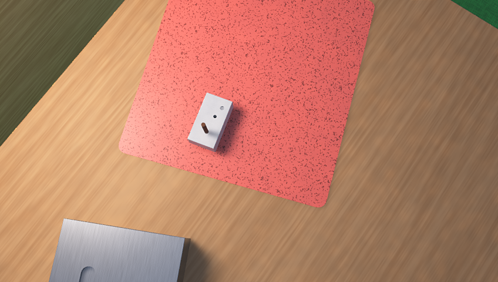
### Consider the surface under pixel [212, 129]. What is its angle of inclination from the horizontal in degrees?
0

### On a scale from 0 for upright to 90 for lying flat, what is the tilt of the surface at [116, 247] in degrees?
90

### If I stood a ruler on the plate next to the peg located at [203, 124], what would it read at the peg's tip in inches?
1.7

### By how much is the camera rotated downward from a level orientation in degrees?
78

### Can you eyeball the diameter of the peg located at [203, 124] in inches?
0.2

